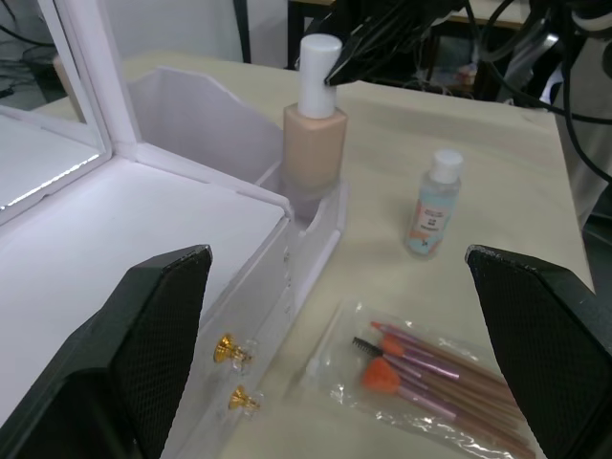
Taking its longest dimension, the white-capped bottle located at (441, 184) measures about 3.9 in.
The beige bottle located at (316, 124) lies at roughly 10.3 in from the camera.
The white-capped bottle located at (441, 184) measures 1.2 in across.
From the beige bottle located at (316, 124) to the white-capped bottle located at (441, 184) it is 4.6 in.
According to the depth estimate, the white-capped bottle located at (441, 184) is 11.9 in from the camera.
